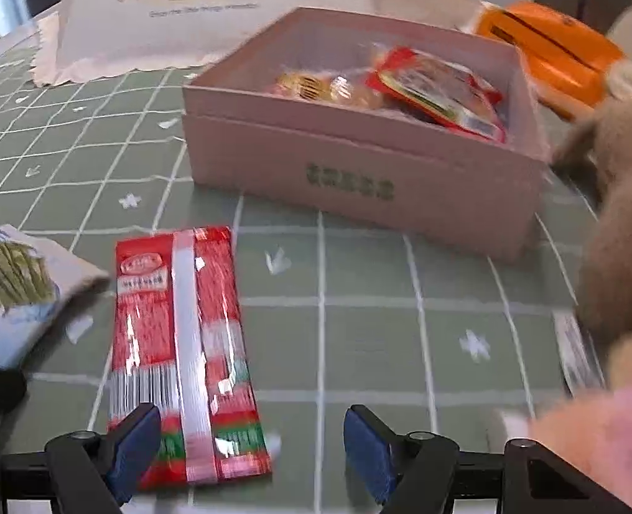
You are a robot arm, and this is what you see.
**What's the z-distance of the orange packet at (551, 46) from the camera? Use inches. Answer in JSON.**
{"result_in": 14.6}

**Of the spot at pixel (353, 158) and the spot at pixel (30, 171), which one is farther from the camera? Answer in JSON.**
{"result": "spot at pixel (30, 171)"}

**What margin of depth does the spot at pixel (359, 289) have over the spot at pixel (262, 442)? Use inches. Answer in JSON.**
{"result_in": 2.5}

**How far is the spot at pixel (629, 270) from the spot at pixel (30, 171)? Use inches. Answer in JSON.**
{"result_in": 15.4}

